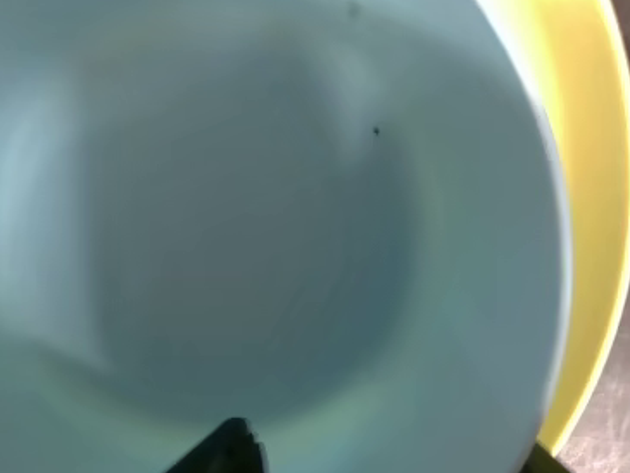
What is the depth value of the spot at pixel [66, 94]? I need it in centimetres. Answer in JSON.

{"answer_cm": 11.8}

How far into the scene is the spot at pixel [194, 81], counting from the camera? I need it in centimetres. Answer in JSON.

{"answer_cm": 11.4}

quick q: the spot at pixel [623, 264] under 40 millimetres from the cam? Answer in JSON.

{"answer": false}

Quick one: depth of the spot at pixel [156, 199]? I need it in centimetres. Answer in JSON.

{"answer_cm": 11.9}

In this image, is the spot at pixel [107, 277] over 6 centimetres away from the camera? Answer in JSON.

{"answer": true}

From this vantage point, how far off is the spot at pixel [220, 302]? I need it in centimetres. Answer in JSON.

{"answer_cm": 12.0}

